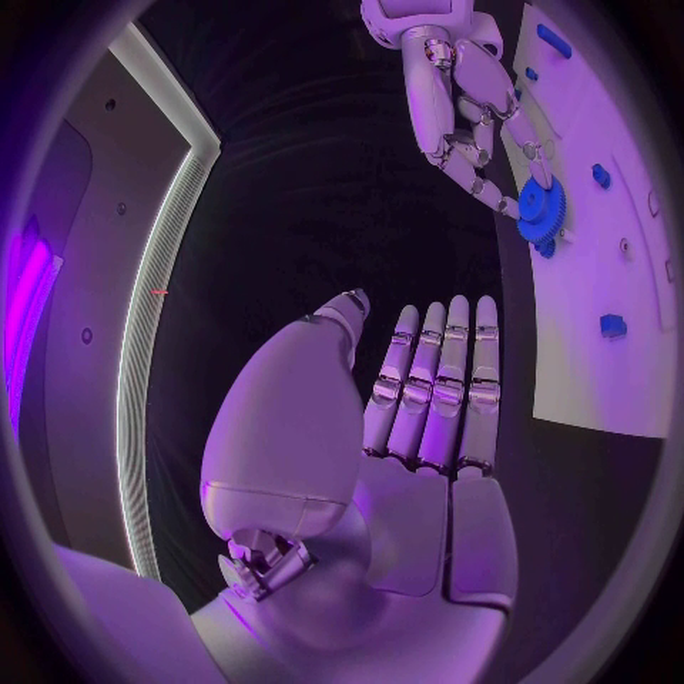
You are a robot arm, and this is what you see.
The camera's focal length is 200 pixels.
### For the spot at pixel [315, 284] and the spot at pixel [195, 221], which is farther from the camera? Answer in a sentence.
The more distant is the spot at pixel [195, 221].

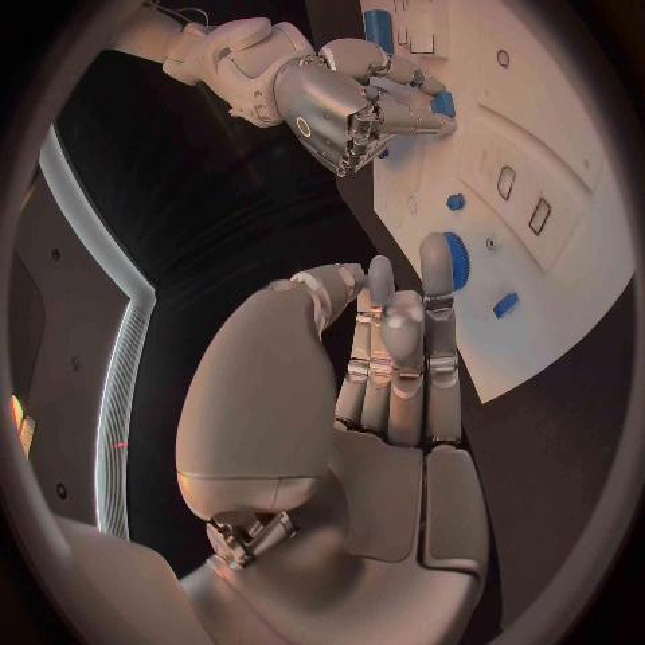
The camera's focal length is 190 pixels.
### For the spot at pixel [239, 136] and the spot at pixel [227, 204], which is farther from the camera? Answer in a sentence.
The more distant is the spot at pixel [227, 204].

